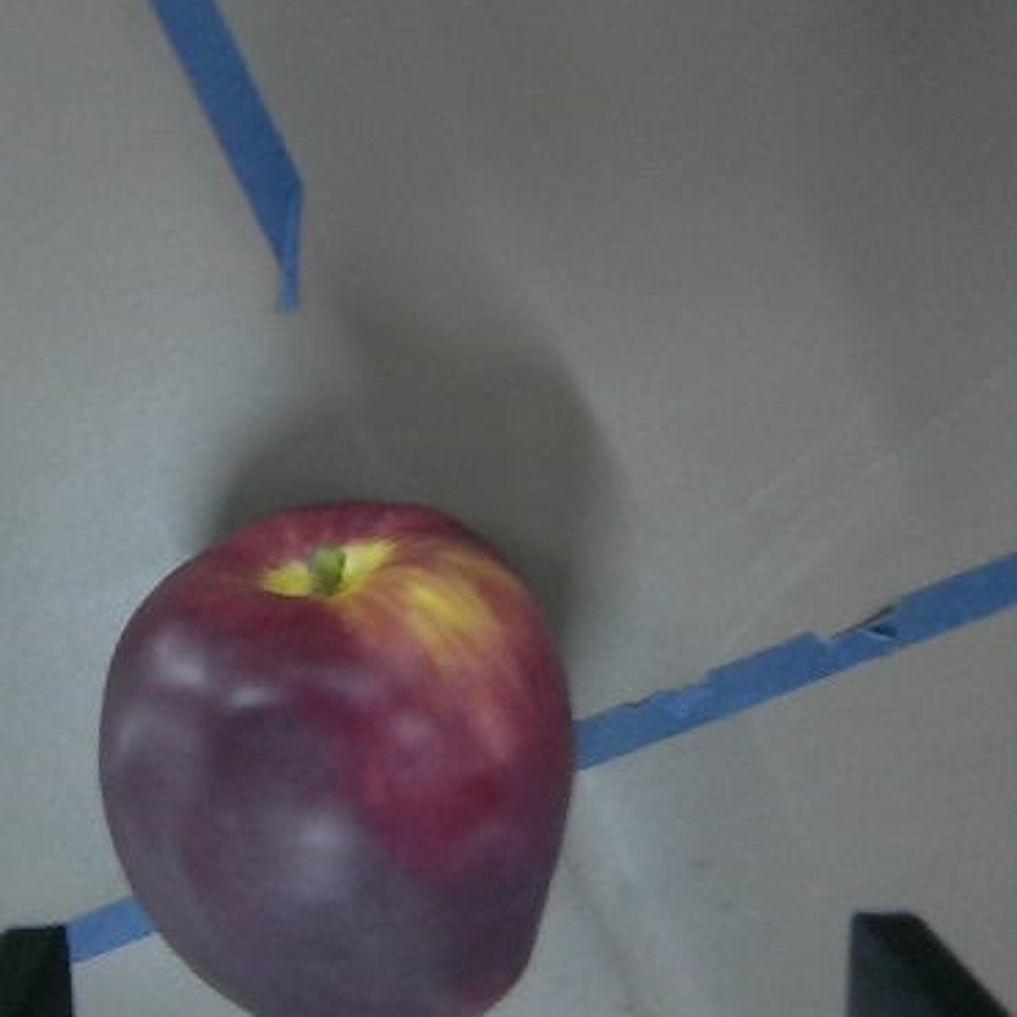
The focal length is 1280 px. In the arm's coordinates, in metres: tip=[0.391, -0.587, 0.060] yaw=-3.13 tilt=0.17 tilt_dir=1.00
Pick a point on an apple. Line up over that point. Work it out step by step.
Apple: pixel (336, 716)
Where the gripper would land: (455, 889)
Gap right in the image ≈ -0.017 m
Gap up in the image ≈ 0.023 m
Image right, in the arm's axes = (cos(yaw), sin(yaw)) = (cos(-3.13), sin(-3.13)) = (-1.000, -0.012)
Image up, in the arm's axes = (-sin(yaw), cos(yaw)) = (0.012, -1.000)
Move = gap right × image right + gap up × image up = -0.017 × (-1.000, -0.012) + 0.023 × (0.012, -1.000) = (0.017, -0.023) m
Target = tip + move = (0.391, -0.587) + (0.017, -0.023) = (0.408, -0.610) m
Length of the move = √(0.017² + (-0.023)²) = 0.029 m
Lined up before the move (within 0.02 m)? 0.029 ≥ 0.02, so no
